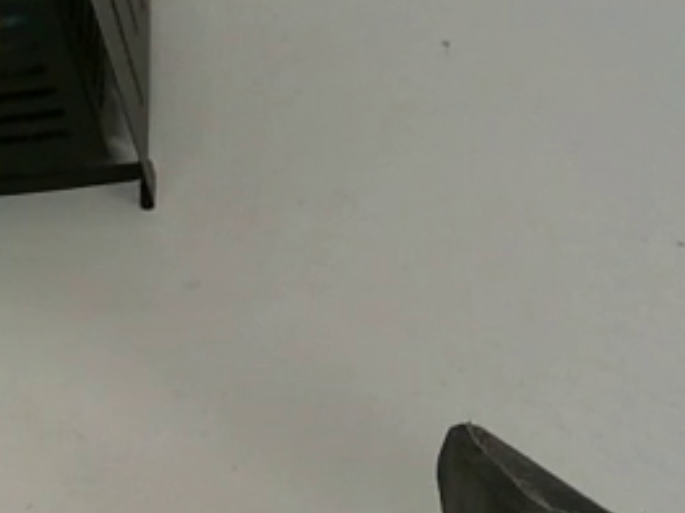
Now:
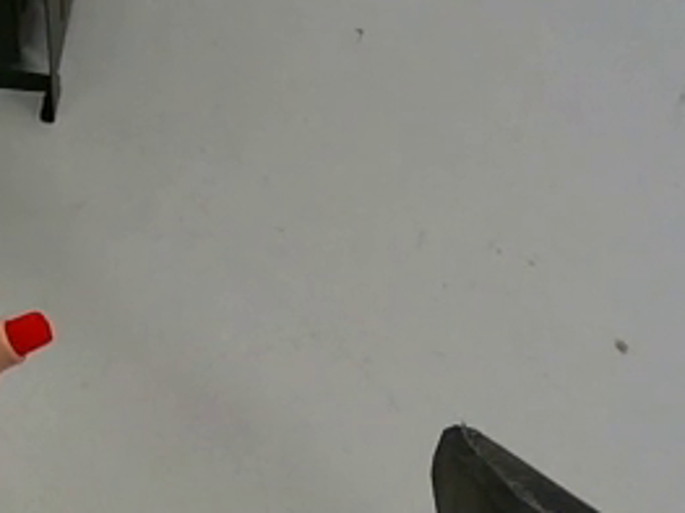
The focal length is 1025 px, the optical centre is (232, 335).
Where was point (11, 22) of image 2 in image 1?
[92, 119]
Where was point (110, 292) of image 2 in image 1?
[242, 367]
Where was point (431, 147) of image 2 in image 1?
[545, 145]
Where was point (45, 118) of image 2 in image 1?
[145, 205]
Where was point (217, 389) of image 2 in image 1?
[370, 446]
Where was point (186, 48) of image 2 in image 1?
[271, 103]
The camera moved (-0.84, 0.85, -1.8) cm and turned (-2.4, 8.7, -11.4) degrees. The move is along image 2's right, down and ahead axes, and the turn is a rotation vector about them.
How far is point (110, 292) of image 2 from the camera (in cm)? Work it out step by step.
Match in image 1: (242, 367)
Lens distortion: small
Corrected for the turn = (242, 367) rotated by (2.4, -8.7, 11.4) degrees = (84, 310)
Disparity in x = 84 - 110 = -26 px
Pixels from centre = 84 - 232 = -148 px
Depth = (focal length * move right - pixels from centre * move ahead) / disparity = (1025 * (-0.84) - (-148) * (-1.8)) / (-26) = (-861 - 266.4) / (-26) = -1127.4 / (-26) = 43.4 cm
